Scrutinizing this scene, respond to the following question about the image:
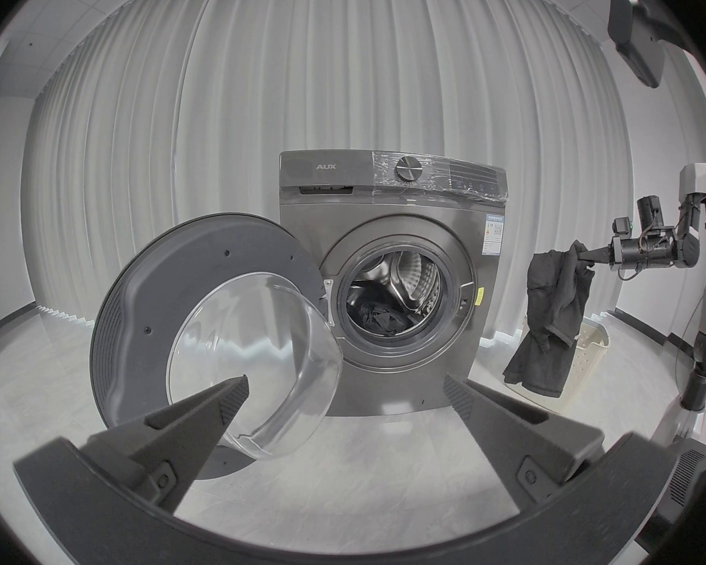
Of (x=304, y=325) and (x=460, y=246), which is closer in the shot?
(x=304, y=325)

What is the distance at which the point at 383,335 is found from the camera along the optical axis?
645 millimetres

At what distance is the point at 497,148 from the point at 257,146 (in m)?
1.15

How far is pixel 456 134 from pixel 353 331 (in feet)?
3.16

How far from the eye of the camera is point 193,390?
0.20 m

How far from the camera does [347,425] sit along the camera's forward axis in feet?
2.15

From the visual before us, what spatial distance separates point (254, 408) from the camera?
313 millimetres

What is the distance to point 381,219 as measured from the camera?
1.559ft

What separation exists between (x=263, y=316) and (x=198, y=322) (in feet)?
0.33

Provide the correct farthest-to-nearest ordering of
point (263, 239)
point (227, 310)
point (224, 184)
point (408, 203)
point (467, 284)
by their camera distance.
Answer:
point (224, 184), point (467, 284), point (408, 203), point (263, 239), point (227, 310)

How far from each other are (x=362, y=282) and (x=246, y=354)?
592 millimetres

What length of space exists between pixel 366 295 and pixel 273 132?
817mm

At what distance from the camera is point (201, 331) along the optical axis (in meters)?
0.21

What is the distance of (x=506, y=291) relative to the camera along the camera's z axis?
101.3 centimetres

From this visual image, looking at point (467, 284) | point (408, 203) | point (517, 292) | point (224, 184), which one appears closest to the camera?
point (408, 203)

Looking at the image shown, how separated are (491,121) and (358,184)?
928mm

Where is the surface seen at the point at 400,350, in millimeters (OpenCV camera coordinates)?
(142, 204, 599)

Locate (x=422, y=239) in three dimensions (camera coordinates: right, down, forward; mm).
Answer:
(175, -108, 503)

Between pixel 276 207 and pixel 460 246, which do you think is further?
pixel 276 207

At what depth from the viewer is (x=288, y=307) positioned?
12.99 inches

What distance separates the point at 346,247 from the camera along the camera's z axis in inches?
19.43

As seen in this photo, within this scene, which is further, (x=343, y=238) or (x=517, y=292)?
(x=517, y=292)

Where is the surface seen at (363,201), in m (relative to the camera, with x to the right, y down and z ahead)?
(0.025, -0.183, 0.449)
